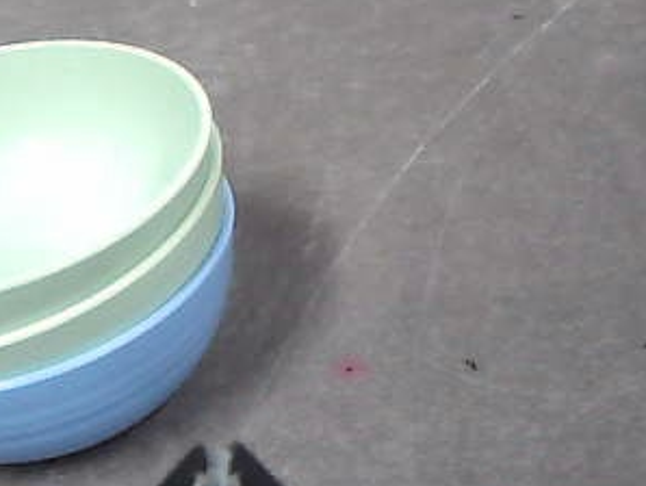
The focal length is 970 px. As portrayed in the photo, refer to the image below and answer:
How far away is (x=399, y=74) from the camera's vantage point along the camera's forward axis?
465 millimetres

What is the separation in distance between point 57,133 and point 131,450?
0.400 ft

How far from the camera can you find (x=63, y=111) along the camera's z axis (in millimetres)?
338

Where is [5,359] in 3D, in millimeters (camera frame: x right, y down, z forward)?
(-79, 29, 235)

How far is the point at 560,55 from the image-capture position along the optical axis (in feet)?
1.500

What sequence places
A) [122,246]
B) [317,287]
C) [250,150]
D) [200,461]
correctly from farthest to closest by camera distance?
[250,150], [317,287], [122,246], [200,461]

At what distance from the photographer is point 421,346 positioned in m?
0.313

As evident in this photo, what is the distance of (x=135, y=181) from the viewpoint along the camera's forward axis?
335mm

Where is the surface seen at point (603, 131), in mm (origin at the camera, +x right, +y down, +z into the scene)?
(109, -43, 400)

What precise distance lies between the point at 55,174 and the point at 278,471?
0.478 feet

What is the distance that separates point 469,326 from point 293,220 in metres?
0.093

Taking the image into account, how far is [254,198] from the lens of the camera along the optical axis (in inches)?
15.59

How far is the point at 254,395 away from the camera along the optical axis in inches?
11.95

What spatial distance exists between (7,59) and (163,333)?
0.417 ft

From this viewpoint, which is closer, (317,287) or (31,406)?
(31,406)

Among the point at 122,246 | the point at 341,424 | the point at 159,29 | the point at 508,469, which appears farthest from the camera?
the point at 159,29

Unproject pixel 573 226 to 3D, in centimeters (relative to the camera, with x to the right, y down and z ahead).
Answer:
(8.7, -0.5, 35.3)

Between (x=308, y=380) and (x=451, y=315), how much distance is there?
5.3 centimetres

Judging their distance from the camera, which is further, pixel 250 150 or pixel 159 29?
pixel 159 29

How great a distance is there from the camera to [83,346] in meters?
0.244

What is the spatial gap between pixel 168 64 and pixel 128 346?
9.3 cm

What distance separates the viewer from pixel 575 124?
0.408m

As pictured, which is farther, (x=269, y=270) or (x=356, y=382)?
(x=269, y=270)
